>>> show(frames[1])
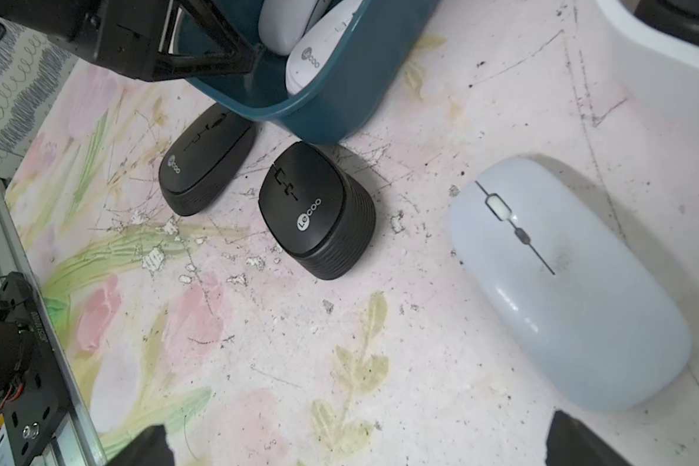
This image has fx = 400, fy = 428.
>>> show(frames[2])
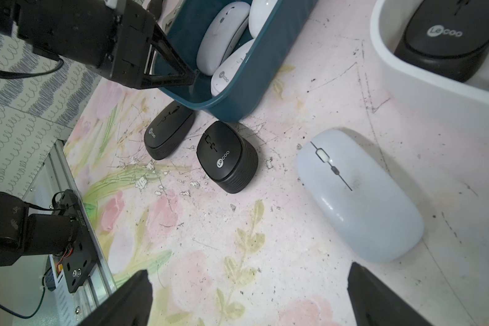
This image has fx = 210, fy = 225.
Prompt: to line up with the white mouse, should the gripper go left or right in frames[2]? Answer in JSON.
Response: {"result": "right"}

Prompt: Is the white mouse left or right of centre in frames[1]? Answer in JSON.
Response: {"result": "right"}

